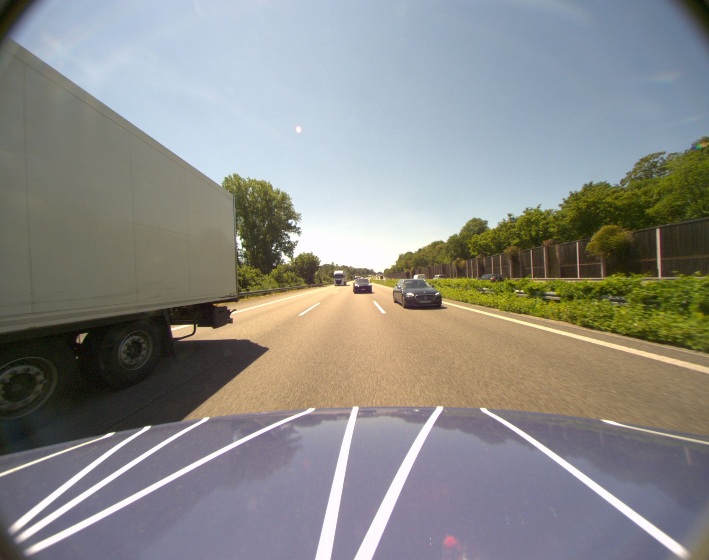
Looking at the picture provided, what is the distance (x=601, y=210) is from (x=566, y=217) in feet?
11.7

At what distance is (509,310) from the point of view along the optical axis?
10.3 metres

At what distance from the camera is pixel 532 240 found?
40274 mm

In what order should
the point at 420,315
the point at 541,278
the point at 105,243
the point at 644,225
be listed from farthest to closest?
the point at 541,278
the point at 644,225
the point at 420,315
the point at 105,243

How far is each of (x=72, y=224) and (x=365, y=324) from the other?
7401 mm

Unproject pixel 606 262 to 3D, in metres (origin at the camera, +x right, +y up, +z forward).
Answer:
(27.65, 2.29, 27.42)

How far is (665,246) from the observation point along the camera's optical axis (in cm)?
2229

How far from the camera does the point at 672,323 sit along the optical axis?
5.50 metres

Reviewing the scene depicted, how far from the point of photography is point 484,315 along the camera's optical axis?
10.3 m

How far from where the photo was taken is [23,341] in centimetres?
249

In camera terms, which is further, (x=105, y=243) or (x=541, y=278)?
(x=541, y=278)

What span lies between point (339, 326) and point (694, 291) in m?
9.07

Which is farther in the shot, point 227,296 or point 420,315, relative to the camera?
point 420,315

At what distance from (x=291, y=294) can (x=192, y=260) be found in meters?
25.2

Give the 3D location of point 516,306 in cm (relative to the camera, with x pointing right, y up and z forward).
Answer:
(655, -98, 1014)

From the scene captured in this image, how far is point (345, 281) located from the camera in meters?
65.5

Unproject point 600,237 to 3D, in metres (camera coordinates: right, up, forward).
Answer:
(26.61, 4.91, 27.08)

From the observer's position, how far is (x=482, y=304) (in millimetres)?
12490

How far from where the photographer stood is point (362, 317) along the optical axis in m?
10.9

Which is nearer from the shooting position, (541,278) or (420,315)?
(420,315)

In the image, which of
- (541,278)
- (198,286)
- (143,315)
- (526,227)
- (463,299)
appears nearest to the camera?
(143,315)

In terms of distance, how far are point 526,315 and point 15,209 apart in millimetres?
12318

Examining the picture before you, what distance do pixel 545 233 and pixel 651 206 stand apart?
1092 centimetres
